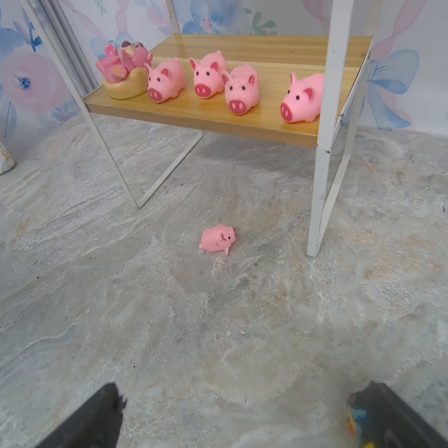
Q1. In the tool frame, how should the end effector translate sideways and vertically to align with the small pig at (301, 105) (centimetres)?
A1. 4.1 centimetres to the right and 8.3 centimetres up

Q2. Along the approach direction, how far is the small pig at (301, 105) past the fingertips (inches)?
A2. 7.1 inches

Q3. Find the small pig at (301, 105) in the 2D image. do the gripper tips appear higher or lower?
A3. lower

